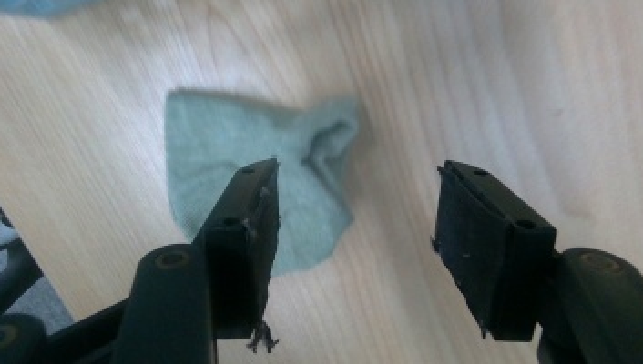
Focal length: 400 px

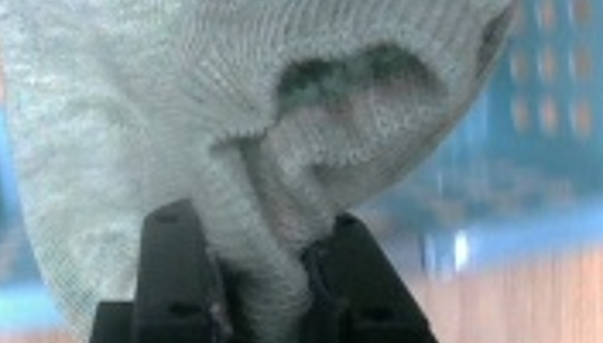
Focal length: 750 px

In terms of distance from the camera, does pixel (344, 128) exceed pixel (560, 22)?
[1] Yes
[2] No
[2] No
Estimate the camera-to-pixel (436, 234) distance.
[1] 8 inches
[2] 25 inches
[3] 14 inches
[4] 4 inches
[1] 8 inches
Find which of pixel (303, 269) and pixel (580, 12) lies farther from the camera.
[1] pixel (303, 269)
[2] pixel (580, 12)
[2] pixel (580, 12)
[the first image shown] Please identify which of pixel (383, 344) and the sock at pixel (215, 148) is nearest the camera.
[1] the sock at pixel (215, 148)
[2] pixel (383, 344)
[1] the sock at pixel (215, 148)
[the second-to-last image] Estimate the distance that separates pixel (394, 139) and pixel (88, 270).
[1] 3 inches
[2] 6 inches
[2] 6 inches
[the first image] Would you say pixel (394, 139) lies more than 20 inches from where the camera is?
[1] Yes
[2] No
[2] No
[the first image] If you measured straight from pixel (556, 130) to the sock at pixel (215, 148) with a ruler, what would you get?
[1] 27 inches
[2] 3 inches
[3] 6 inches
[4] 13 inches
[3] 6 inches
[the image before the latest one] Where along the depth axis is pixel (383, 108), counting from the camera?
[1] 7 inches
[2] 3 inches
[1] 7 inches
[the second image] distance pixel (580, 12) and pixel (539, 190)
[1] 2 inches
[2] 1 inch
[1] 2 inches
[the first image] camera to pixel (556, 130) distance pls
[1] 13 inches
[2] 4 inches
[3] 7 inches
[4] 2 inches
[3] 7 inches
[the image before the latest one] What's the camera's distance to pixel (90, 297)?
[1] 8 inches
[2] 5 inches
[1] 8 inches
